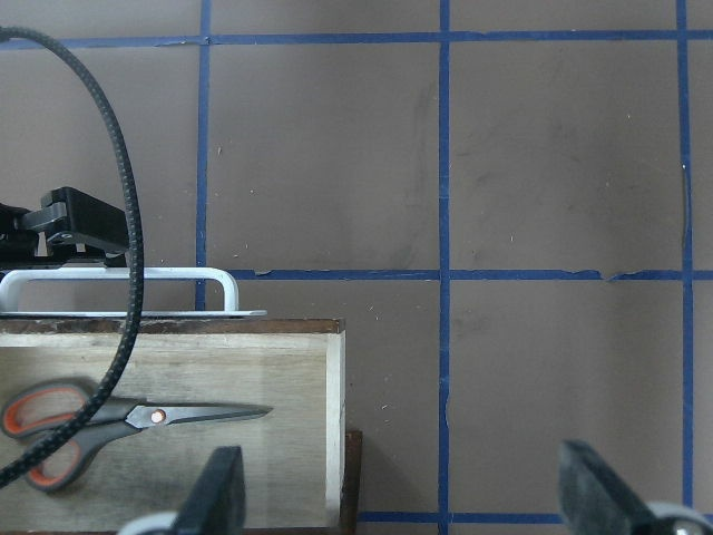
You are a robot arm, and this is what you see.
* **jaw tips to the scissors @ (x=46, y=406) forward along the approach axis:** 21.5 centimeters
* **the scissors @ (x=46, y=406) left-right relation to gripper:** left
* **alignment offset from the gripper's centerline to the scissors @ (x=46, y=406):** left 24.7 centimeters, down 6.7 centimeters
